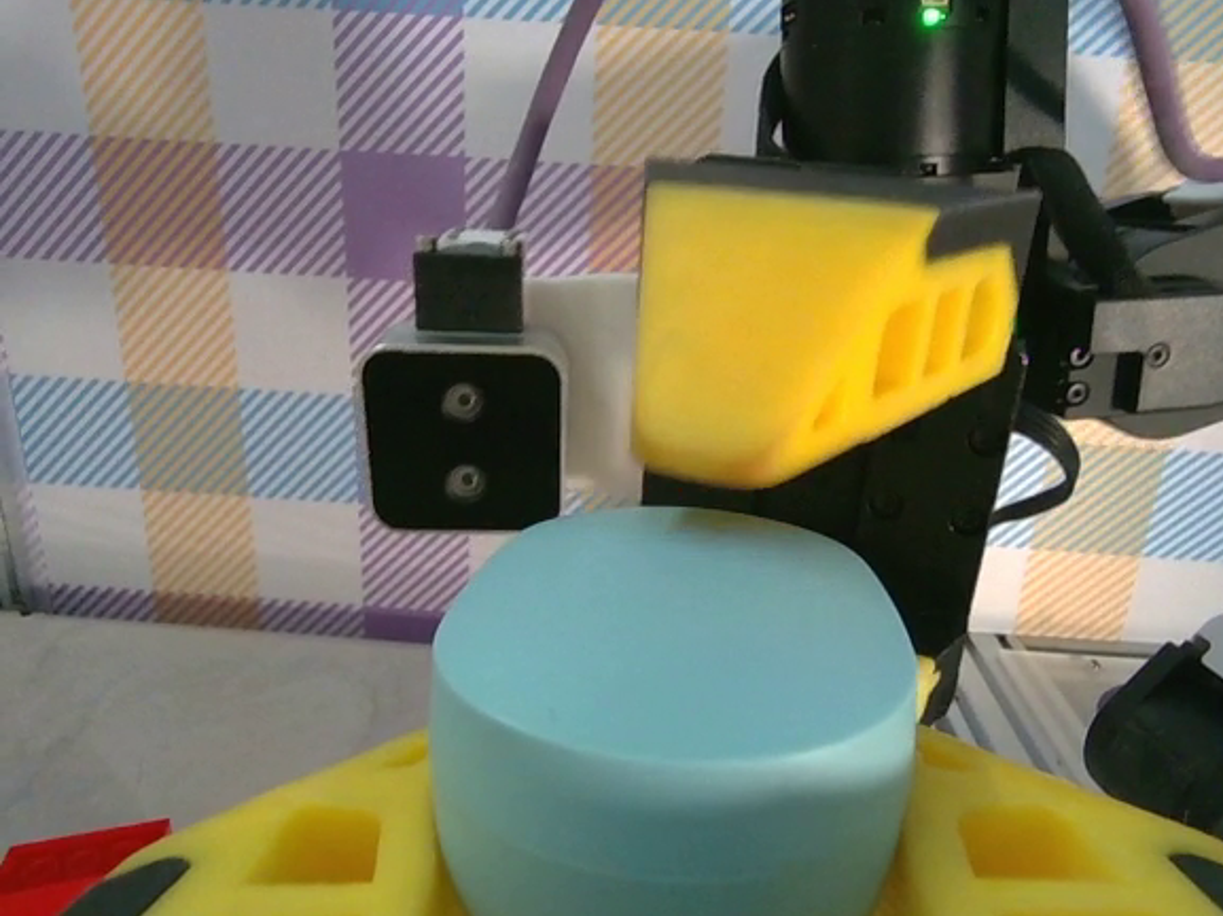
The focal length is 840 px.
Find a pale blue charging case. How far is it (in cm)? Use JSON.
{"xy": [670, 724], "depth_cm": 5.9}
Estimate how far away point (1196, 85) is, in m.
0.552
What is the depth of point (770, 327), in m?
0.086
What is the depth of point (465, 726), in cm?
6.0
